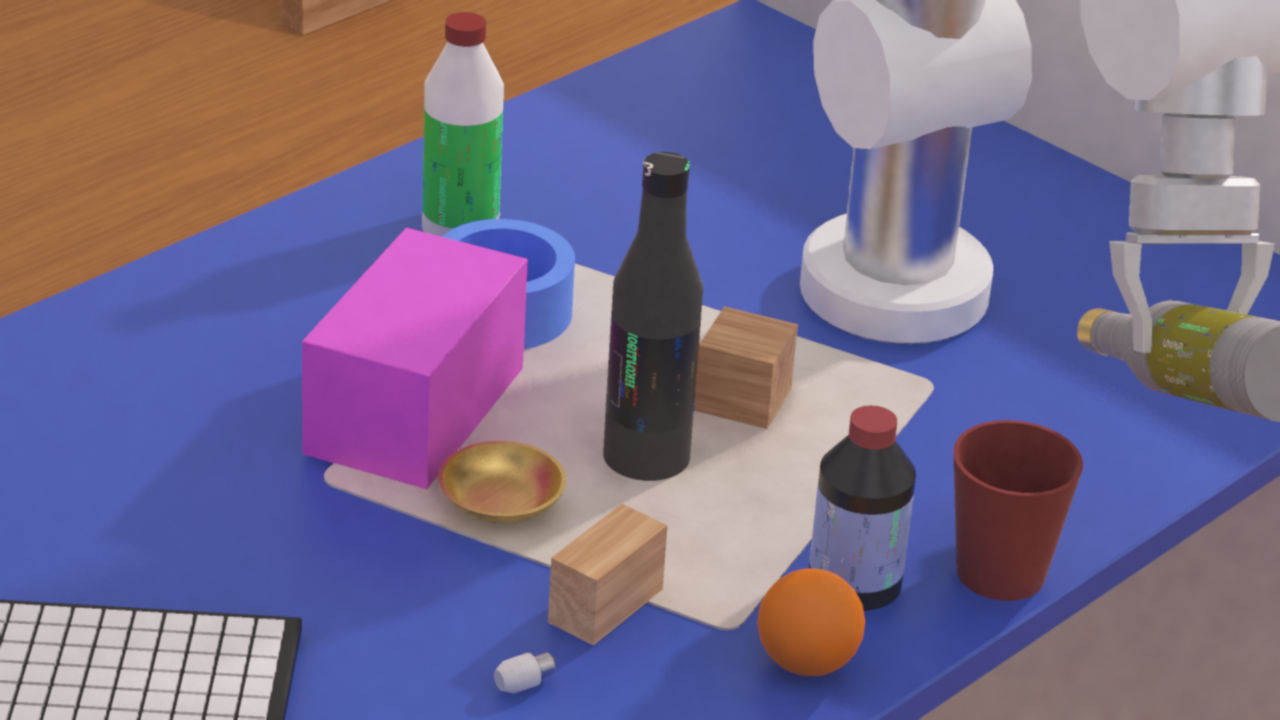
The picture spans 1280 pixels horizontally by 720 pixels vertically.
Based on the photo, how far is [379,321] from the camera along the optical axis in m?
2.06

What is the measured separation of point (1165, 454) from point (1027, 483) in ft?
0.56

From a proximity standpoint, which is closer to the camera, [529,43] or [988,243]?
[988,243]

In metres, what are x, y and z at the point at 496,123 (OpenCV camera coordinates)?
(-0.106, -0.175, 2.286)

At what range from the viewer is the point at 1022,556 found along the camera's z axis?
197.6 cm

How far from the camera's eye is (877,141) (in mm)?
2158

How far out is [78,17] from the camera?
4239 millimetres

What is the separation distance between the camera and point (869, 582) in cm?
197.2

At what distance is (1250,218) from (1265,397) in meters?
0.15

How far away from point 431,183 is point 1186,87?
0.63 m

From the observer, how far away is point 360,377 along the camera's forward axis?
2.04 metres

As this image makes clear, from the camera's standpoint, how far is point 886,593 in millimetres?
1984

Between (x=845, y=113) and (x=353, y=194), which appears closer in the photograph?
(x=845, y=113)

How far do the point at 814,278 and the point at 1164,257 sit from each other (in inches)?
11.71

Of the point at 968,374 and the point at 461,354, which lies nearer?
the point at 461,354

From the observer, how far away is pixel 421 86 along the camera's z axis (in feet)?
13.55

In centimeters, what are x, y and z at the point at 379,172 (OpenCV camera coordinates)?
(-20.4, -14.7, 241.3)

